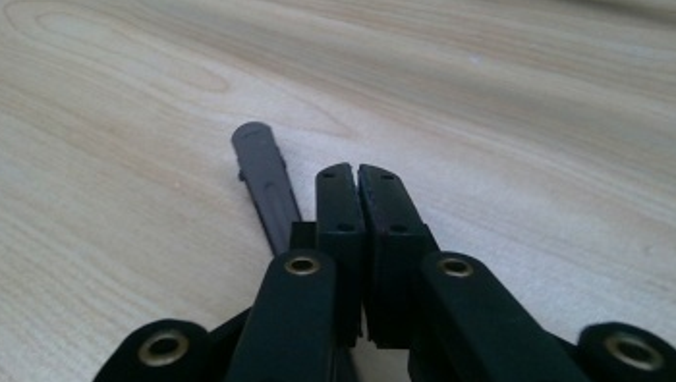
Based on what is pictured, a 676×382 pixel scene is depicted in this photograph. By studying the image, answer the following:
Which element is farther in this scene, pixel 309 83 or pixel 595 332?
pixel 309 83

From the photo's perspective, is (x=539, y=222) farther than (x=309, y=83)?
No

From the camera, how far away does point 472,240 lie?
0.375 feet

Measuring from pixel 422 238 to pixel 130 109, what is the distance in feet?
0.387

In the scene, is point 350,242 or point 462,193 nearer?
point 350,242

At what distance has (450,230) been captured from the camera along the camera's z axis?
0.116m

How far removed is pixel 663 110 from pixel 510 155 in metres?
0.051

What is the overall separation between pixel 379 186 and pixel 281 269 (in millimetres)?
33

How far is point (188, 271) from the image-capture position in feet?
0.370

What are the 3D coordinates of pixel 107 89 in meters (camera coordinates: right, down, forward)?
(-0.085, -0.038, 0.150)

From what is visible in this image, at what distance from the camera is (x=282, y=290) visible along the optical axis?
0.064 meters

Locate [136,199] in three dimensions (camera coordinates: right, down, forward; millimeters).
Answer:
(-61, 3, 125)

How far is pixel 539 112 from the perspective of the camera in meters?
0.135

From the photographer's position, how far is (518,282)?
10.8cm

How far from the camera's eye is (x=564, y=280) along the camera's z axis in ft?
0.354

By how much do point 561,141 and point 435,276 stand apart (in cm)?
8.4

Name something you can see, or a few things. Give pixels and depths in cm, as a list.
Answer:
- dark flat strip (263,186): 11.7 cm

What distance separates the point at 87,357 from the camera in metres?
0.102
